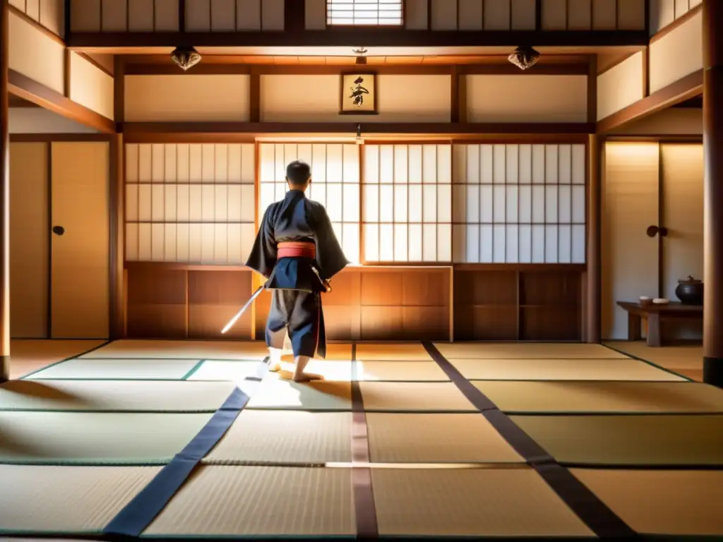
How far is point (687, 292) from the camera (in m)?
5.750
